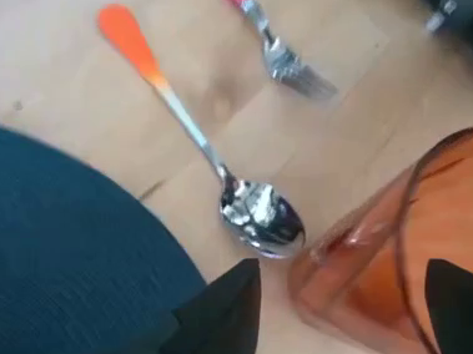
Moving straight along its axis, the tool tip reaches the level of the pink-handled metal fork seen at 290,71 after 0.239m.
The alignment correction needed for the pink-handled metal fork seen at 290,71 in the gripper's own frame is 0.017m to the left and 0.048m up.
